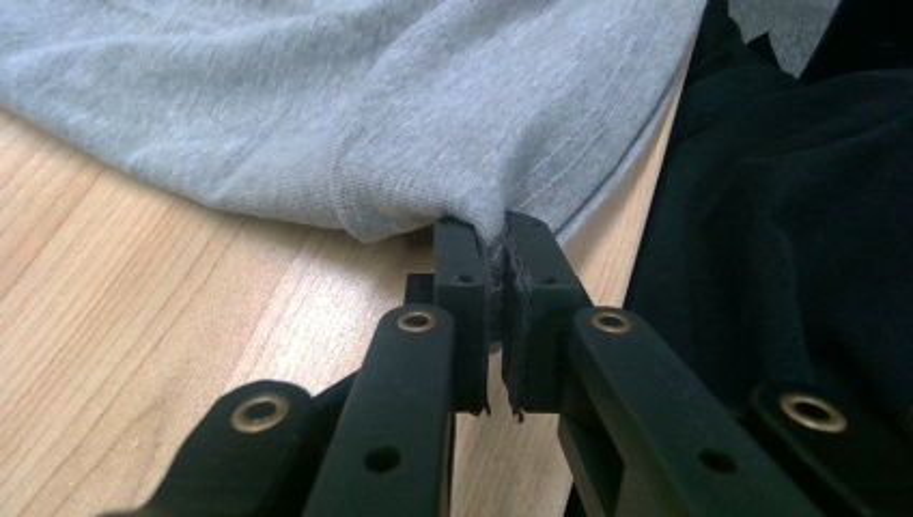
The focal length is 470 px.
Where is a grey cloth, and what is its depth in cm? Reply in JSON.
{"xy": [367, 117], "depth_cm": 12.1}
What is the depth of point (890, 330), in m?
0.13
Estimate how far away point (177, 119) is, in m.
0.14
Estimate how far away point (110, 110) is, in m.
0.14
